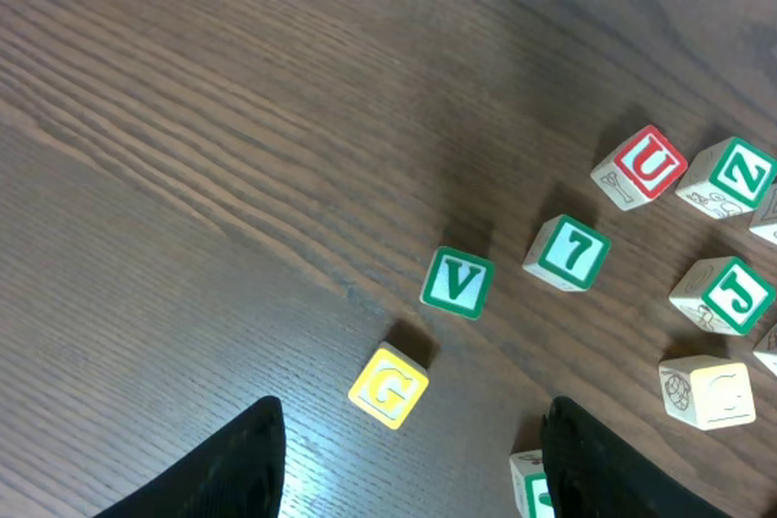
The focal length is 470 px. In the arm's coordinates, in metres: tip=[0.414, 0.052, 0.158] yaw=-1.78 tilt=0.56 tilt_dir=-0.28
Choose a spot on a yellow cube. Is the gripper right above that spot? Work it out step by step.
Yellow cube: pixel (393, 382)
Spot straight below the gripper: (395, 356)
Error right in the image ≈ 0.000 m
Error up in the image ≈ -0.012 m
Image right, in the arm's axes = (cos(yaw), sin(yaw)) = (cos(-1.78), sin(-1.78)) = (-0.208, -0.978)
Image up, in the arm's axes = (-sin(yaw), cos(yaw)) = (0.978, -0.208)
Move = error right × image right + error up × image up = 0.000 × (-0.208, -0.978) + (-0.012) × (0.978, -0.208) = (-0.012, 0.002) m
Target = tip + move = (0.414, 0.052) + (-0.012, 0.002) = (0.402, 0.054) m
Distance to move = √((-0.012)² + 0.002²) = 0.012 m
Lined up (within 0.02 m)? 0.012 < 0.02, so yes
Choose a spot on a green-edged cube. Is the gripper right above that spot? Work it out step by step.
Green-edged cube: pixel (459, 274)
Spot straight below the gripper: (395, 356)
Error right in the image ≈ 0.032 m
Error up in the image ≈ 0.041 m
Image right, in the arm's axes = (cos(yaw), sin(yaw)) = (cos(-1.78), sin(-1.78)) = (-0.208, -0.978)
Image up, in the arm's axes = (-sin(yaw), cos(yaw)) = (0.978, -0.208)
Move = error right × image right + error up × image up = 0.032 × (-0.208, -0.978) + 0.041 × (0.978, -0.208) = (0.033, -0.040) m
Target = tip + move = (0.414, 0.052) + (0.033, -0.040) = (0.447, 0.012) m
Distance to move = √(0.033² + (-0.040)²) = 0.052 m
Lined up (within 0.02 m)? 0.052 ≥ 0.02, so no
